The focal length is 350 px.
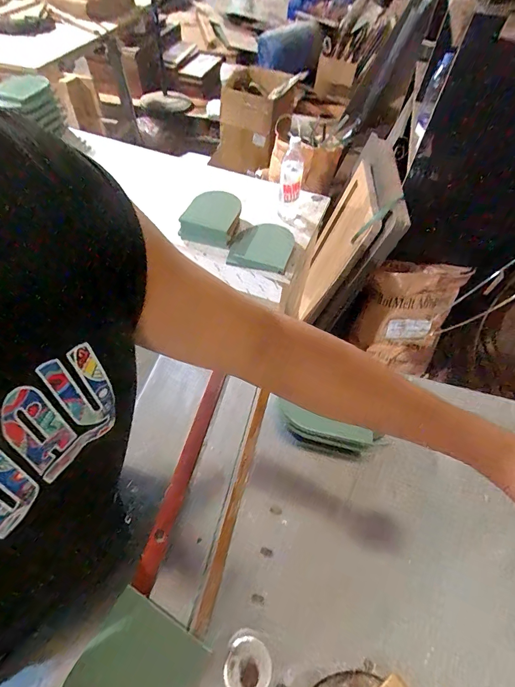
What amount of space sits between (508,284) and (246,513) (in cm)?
134.4

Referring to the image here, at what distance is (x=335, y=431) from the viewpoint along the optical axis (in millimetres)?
594

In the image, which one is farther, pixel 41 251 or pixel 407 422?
pixel 407 422

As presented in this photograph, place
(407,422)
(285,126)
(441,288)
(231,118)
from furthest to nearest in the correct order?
(231,118) > (285,126) > (441,288) > (407,422)

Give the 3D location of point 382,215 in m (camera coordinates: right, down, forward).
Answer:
(0.432, -0.440, 1.201)

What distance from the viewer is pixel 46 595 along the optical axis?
1.581ft

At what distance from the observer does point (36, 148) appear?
22.2 centimetres

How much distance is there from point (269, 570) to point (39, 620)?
31.6 centimetres

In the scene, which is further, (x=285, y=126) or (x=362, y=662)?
(x=285, y=126)

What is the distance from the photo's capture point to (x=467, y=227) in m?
1.325

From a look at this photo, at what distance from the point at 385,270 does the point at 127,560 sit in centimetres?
127.0

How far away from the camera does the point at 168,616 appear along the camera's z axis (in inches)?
19.39

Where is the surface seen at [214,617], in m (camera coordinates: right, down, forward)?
(-0.061, 0.388, 0.494)

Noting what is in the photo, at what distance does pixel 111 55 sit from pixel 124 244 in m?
2.635

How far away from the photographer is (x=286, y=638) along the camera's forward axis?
48.2cm

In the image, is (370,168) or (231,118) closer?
(370,168)

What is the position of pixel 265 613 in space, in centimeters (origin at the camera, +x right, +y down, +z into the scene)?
(1.1, 38.7, 49.9)

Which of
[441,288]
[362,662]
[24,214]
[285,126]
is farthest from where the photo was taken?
[285,126]

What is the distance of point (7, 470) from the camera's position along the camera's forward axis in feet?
0.782

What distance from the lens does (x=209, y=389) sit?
25.90 inches

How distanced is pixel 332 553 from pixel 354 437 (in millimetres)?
181

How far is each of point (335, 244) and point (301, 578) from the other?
1.399 metres

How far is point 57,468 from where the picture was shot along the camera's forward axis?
28.3cm
